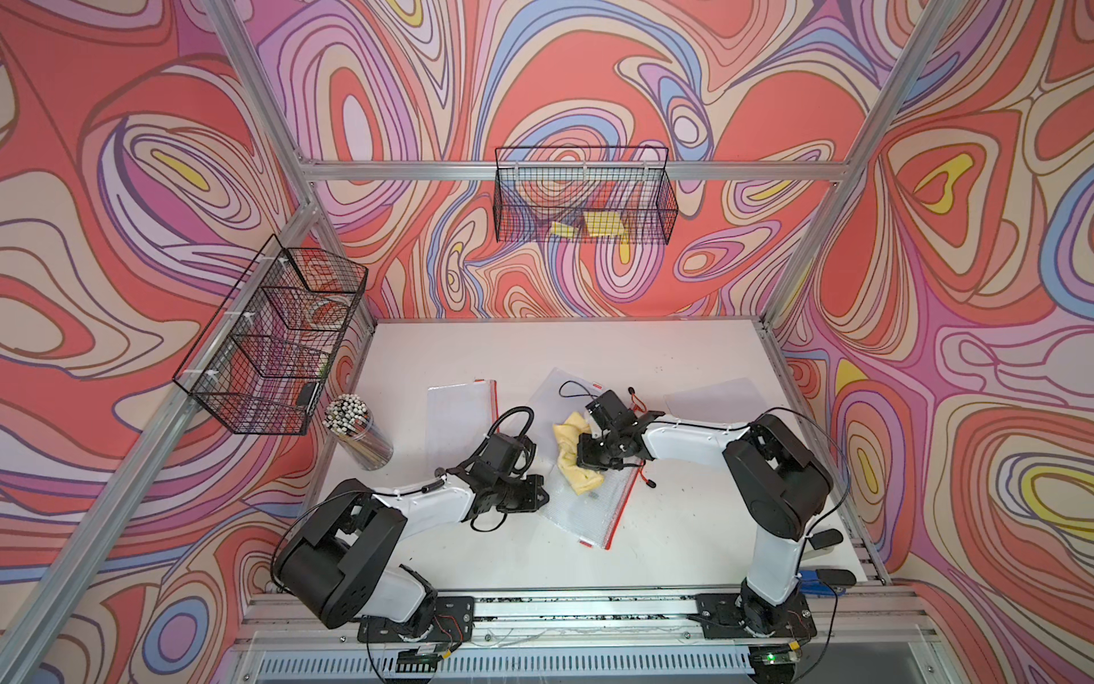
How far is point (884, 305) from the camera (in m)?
0.834
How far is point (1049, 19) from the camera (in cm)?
55.9
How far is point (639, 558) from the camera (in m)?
0.822
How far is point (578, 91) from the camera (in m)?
0.827
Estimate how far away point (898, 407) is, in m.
0.803
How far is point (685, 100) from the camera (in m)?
0.838
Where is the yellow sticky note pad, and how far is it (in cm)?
(599, 222), 91.5 cm
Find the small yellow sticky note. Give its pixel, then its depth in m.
(562, 229), 0.839 m
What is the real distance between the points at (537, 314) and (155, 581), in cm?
96.1
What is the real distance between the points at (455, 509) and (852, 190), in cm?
105.6
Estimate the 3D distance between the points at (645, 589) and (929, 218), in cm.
84.7
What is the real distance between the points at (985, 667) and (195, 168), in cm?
146.8
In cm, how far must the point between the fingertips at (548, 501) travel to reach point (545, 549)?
9.1
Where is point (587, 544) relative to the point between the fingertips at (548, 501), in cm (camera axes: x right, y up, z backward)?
7.8, -7.1, 4.3
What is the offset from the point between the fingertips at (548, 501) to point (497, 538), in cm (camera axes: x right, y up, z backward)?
-10.3, -6.4, 3.1
